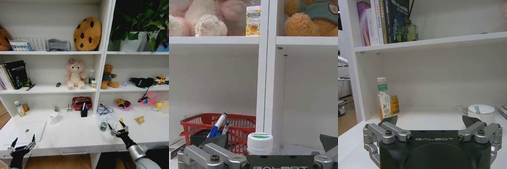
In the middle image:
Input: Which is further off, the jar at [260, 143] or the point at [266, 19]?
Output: That would be the point at [266, 19].
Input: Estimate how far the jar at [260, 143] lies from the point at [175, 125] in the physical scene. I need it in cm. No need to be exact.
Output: roughly 64 cm
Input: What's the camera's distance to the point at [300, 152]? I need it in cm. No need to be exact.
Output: I'd say 61 cm.
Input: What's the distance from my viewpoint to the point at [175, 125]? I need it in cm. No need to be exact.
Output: It's about 78 cm away.
